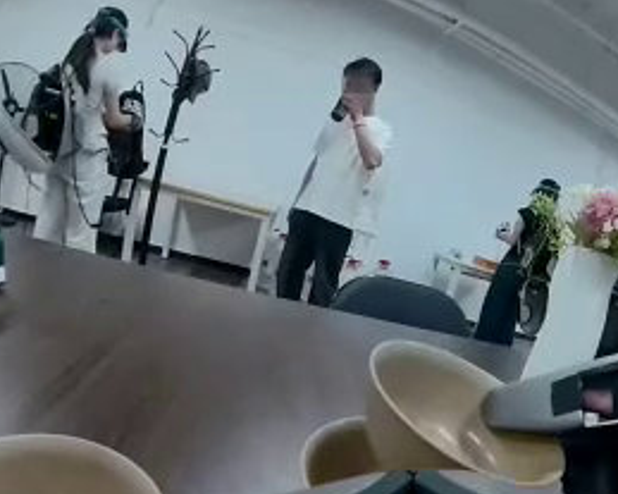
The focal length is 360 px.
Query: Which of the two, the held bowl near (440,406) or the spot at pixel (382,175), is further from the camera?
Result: Looks like the spot at pixel (382,175).
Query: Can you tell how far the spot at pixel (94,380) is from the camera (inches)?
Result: That's 11.1 inches.
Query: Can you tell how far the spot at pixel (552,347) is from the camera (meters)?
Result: 0.402 meters.
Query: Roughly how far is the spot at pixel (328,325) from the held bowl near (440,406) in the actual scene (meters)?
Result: About 0.348 meters.
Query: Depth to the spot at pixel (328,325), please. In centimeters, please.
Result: The spot at pixel (328,325) sits about 54.6 centimeters away.
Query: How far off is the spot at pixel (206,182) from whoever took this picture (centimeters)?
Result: Maybe 320.3 centimeters.
